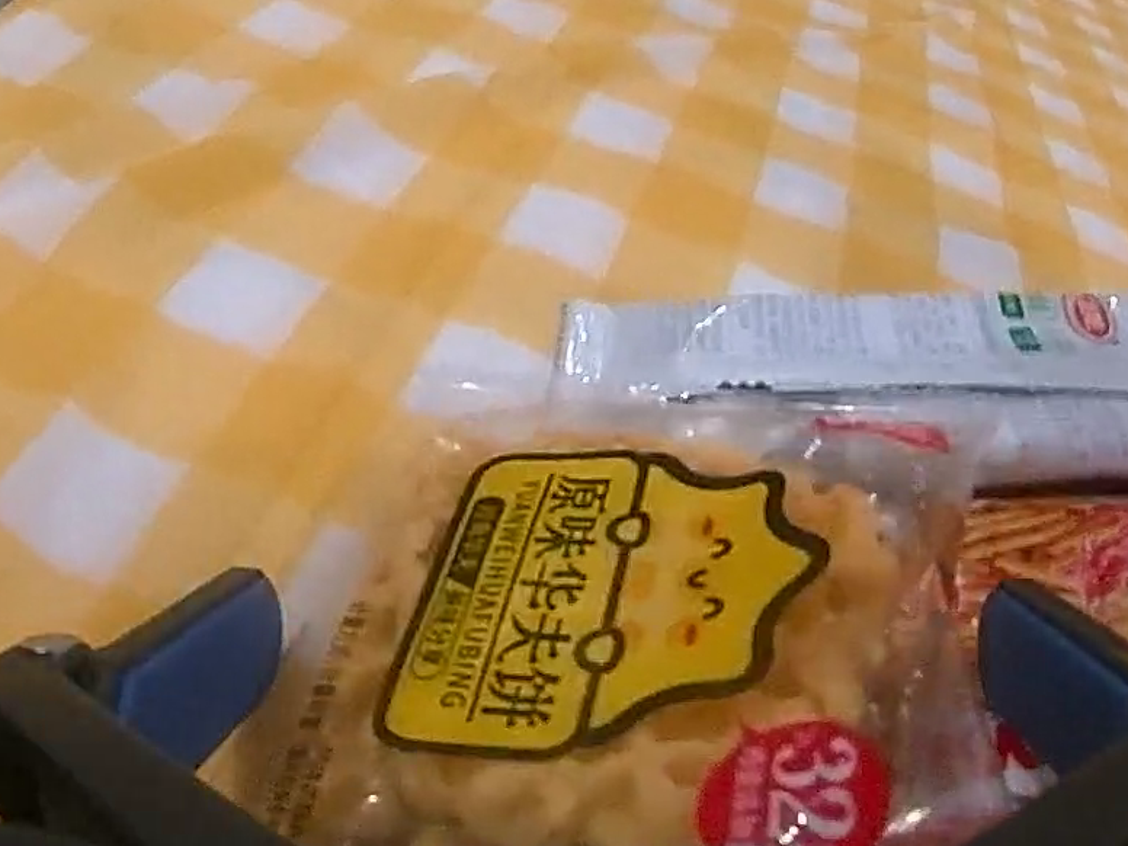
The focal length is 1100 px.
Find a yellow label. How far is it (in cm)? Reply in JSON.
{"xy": [637, 641], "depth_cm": 12.9}
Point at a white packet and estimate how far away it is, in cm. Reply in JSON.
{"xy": [884, 343], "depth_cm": 21.5}
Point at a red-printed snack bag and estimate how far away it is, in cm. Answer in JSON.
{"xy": [1117, 569], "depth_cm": 16.3}
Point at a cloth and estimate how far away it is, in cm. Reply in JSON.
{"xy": [506, 31], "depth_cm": 34.8}
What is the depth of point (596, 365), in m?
0.22
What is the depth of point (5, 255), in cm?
20.0
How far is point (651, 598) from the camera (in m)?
0.14
